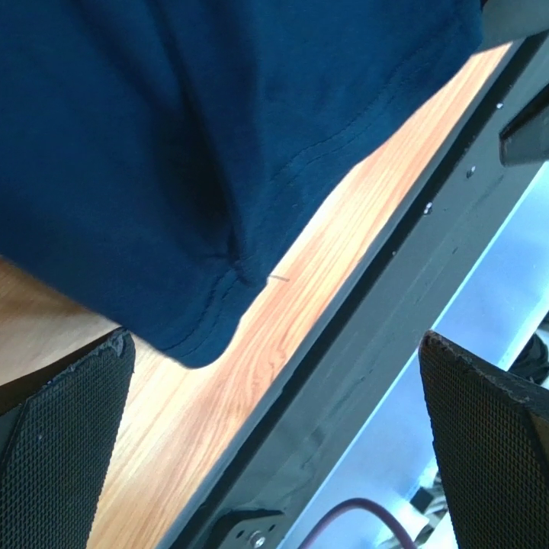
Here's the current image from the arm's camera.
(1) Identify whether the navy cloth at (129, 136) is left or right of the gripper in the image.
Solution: left
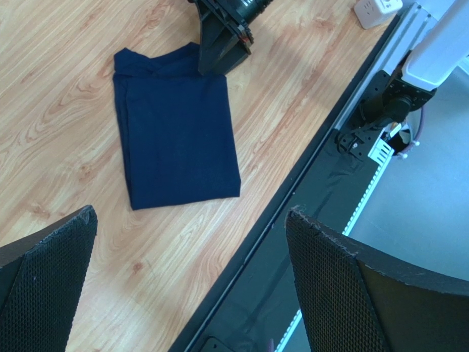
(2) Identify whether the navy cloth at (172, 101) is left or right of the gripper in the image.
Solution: left
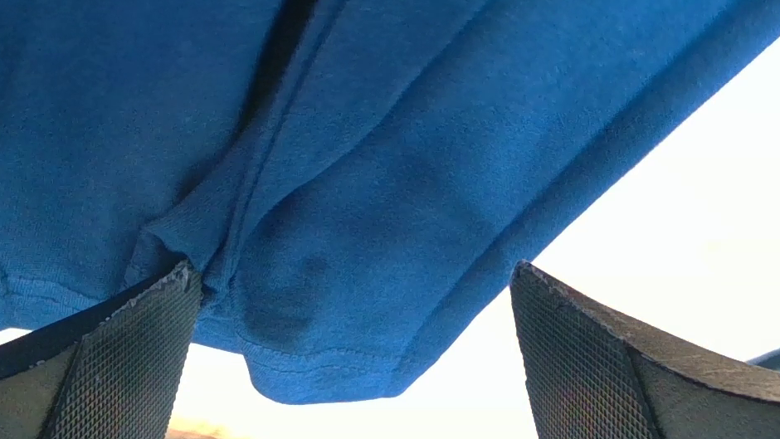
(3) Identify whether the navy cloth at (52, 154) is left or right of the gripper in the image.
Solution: left
